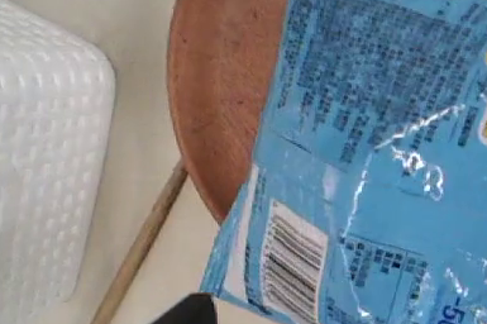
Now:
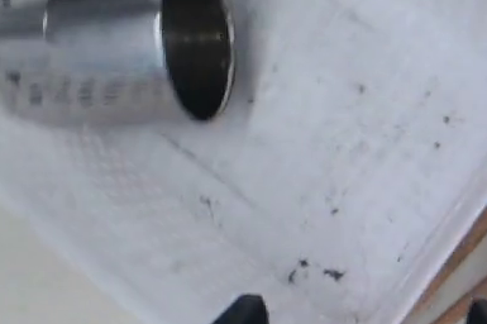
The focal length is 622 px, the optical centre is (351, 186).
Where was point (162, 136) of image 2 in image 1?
out of view
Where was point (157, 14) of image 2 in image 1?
out of view
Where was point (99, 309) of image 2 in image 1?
out of view
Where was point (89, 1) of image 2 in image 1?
out of view
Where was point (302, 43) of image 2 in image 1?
out of view
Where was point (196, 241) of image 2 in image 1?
out of view
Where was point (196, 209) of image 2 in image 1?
out of view
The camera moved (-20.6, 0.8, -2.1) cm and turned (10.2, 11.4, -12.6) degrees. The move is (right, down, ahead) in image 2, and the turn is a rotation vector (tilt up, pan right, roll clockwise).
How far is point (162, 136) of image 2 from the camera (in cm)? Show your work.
Same point in image 1: out of view, so can't triangulate
Depth ~ 28.9 cm
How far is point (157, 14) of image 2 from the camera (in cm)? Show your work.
Same point in image 1: out of view, so can't triangulate
Depth ~ 21.7 cm
